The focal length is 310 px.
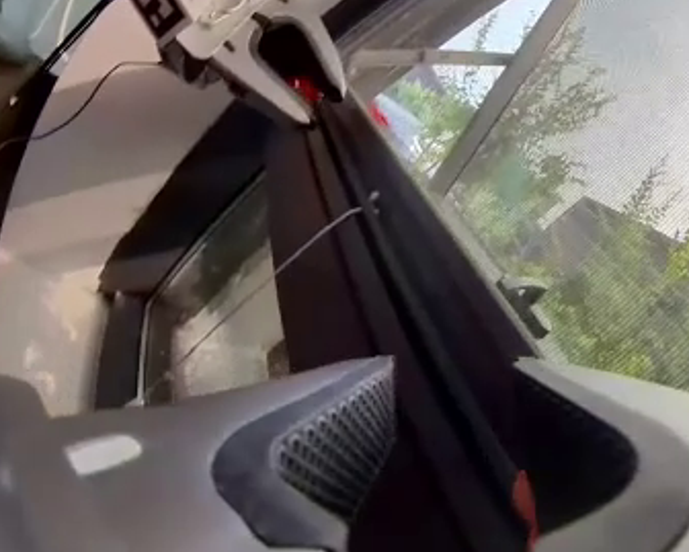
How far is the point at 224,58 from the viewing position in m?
0.203

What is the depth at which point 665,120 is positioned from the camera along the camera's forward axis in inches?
9.42

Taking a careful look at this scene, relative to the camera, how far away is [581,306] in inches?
15.03

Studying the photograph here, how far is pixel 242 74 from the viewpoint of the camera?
214mm

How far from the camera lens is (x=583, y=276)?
0.379 m

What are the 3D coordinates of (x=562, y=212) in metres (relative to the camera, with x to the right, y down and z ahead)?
(0.343, -0.092, 0.405)

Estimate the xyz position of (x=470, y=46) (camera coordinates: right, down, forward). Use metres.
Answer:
(0.202, -0.411, 0.427)

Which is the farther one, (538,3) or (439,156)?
(439,156)

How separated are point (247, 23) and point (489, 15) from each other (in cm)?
45.8

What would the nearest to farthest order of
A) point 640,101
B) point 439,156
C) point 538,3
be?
point 640,101, point 538,3, point 439,156

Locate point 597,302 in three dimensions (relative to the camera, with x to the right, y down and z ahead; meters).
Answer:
(0.359, 0.057, 0.359)

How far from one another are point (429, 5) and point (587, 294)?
20.53 inches

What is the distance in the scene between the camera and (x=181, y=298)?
0.766 m

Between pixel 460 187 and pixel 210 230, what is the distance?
20.75 inches

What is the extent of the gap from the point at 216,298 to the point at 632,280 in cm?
82.3

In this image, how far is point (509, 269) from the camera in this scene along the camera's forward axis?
0.497 metres

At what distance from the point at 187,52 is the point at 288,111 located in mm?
88

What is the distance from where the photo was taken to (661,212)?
0.872ft

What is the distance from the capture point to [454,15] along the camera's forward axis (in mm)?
386

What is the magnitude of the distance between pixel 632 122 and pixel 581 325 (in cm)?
32.9

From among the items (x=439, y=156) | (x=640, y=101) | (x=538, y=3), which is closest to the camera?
(x=640, y=101)

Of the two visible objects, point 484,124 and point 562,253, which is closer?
point 562,253

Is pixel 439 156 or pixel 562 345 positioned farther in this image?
pixel 439 156
